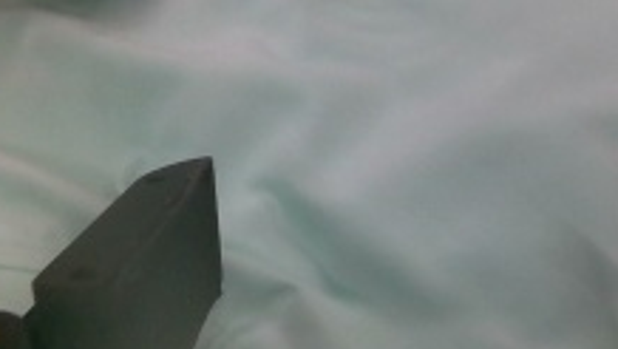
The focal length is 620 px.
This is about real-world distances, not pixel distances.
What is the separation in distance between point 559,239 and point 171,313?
79 mm

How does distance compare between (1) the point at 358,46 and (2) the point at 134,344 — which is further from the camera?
(1) the point at 358,46

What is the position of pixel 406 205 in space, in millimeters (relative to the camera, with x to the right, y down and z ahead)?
(21, 7, 130)

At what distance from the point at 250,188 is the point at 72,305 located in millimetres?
72

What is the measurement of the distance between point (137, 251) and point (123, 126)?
0.084m

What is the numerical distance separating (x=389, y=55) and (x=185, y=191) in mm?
79

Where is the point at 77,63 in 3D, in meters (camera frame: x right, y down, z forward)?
(-0.057, -0.028, 0.161)

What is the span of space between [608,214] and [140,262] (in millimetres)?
94

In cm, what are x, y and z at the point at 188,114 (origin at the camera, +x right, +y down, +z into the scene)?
(-2.8, -1.4, 14.8)

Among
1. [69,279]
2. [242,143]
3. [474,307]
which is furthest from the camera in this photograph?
[242,143]

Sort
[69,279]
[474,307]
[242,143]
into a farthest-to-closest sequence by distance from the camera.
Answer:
[242,143]
[474,307]
[69,279]

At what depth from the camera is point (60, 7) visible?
172mm

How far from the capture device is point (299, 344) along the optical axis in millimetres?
118

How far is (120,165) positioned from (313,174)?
45 mm

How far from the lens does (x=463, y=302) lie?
11.8cm

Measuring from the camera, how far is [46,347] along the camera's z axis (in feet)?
0.219

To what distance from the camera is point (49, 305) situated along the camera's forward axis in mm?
66

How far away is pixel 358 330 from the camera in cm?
11.8

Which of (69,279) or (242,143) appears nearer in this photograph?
(69,279)

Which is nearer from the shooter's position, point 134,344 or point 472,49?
point 134,344

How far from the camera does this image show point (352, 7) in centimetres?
15.7

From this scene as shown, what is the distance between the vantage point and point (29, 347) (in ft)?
0.217

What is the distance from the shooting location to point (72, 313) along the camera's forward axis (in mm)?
66
